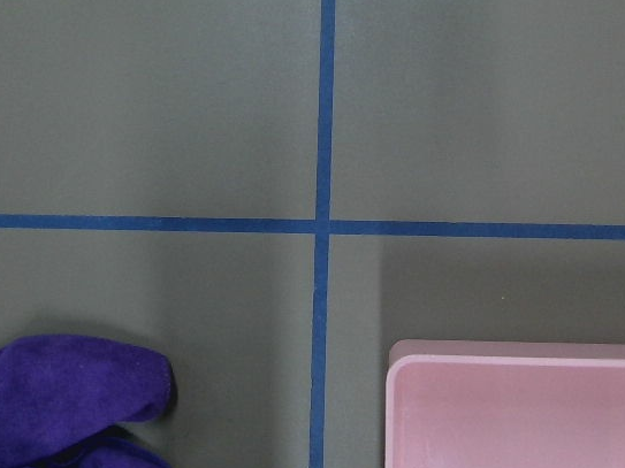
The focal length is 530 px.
- Do you see a purple cloth anywhere? Return a boolean.
- True
- Locate a pink bin with one point. Write None for anything that's not in the picture.
- <536, 432>
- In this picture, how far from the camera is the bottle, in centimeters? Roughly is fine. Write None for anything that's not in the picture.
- None
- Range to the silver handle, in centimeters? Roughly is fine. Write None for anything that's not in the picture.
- None
- Give me the depth of point <46, 153>. I need it in centimeters. Roughly is fine.
- 39 centimetres.
